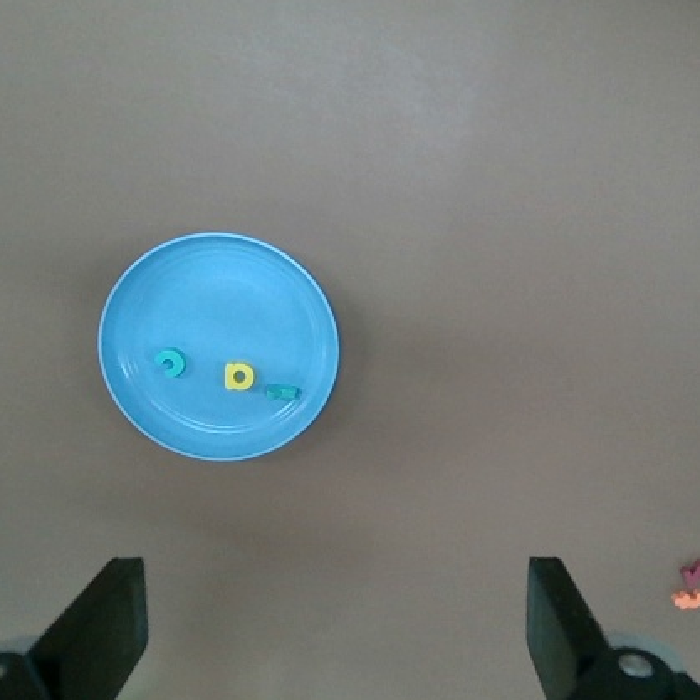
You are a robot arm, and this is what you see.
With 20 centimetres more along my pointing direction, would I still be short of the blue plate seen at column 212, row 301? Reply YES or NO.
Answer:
YES
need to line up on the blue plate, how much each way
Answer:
To line the gripper up with the blue plate, it should move 13.3 centimetres left and 4.9 centimetres up.
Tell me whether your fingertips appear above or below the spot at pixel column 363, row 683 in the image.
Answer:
In the image, the fingertips are above the spot at pixel column 363, row 683.
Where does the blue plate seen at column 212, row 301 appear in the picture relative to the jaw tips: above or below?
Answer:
In the picture, the blue plate seen at column 212, row 301 is above the jaw tips.
